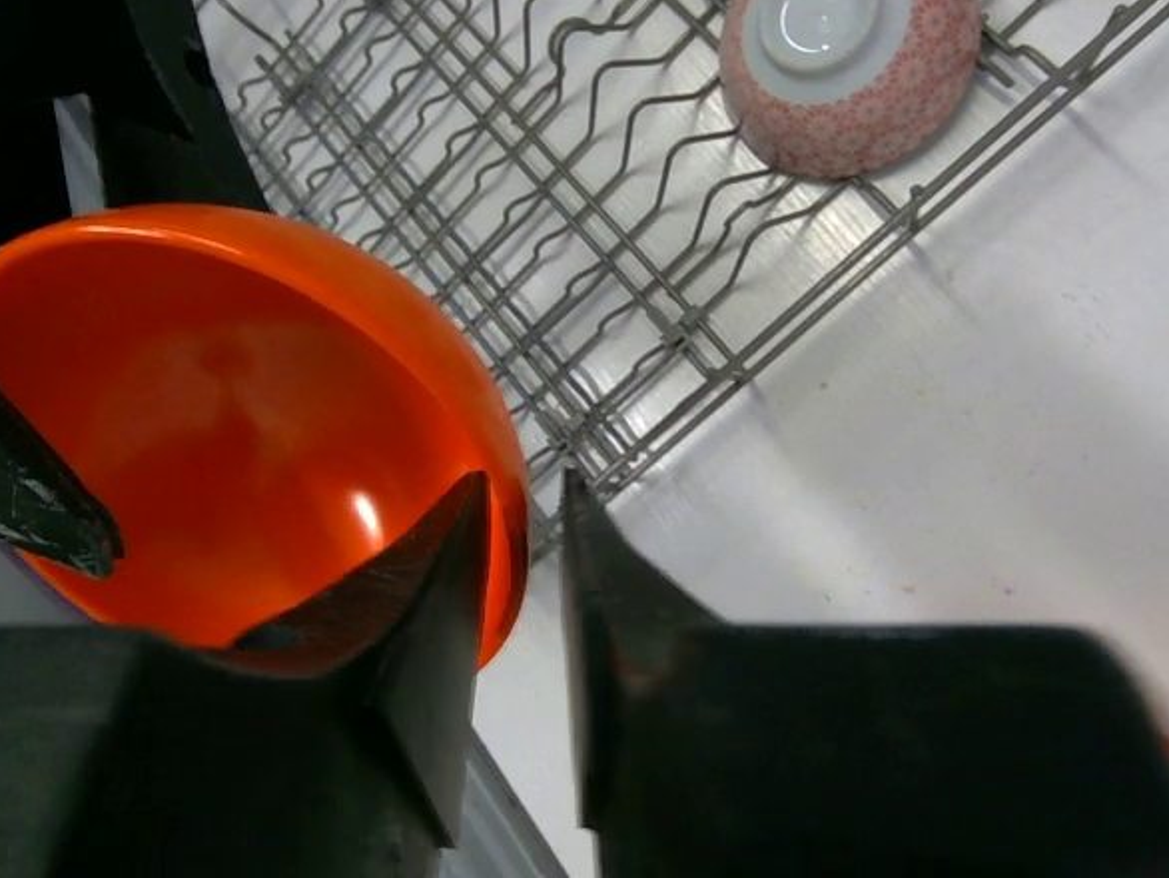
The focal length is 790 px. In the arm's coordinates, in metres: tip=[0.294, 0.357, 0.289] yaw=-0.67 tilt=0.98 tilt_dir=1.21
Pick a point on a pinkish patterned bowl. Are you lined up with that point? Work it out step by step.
Pinkish patterned bowl: at (850, 42)
Spot straight below the gripper: (522, 492)
Error right in the picture ≈ 0.047 m
Error up in the picture ≈ 0.169 m
Picture right, in the arm's axes = (cos(yaw), sin(yaw)) = (cos(-0.67), sin(-0.67)) = (0.784, -0.621)
Picture up, in the arm's axes = (-sin(yaw), cos(yaw)) = (0.621, 0.784)
Move = error right * picture right + error up * picture up = 0.047 * (0.784, -0.621) + 0.169 * (0.621, 0.784) = (0.142, 0.103) m
Goal = tip + move = (0.294, 0.357) + (0.142, 0.103) = (0.436, 0.460) m
Distance to move = sqrt(0.142^2 + 0.103^2) = 0.175 m
Lined up (within 0.02 m)? 0.175 >= 0.02, so no
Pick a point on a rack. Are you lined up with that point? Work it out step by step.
Rack: at (575, 220)
Spot straight below the gripper: (522, 492)
Error right in the picture ≈ -0.101 m, after correcting for the viewing angle (in raw pixels, the point is right of the landing spot)
Error up in the picture ≈ 0.126 m
Picture right, in the arm's axes = (cos(yaw), sin(yaw)) = (cos(-0.67), sin(-0.67)) = (0.784, -0.621)
Picture up, in the arm's axes = (-sin(yaw), cos(yaw)) = (0.621, 0.784)
Move = error right * picture right + error up * picture up = -0.101 * (0.784, -0.621) + 0.126 * (0.621, 0.784) = (-0.001, 0.162) m
Goal = tip + move = (0.294, 0.357) + (-0.001, 0.162) = (0.293, 0.519) m
Distance to move = sqrt((-0.001)^2 + 0.162^2) = 0.162 m
Lined up (within 0.02 m)? 0.162 >= 0.02, so no
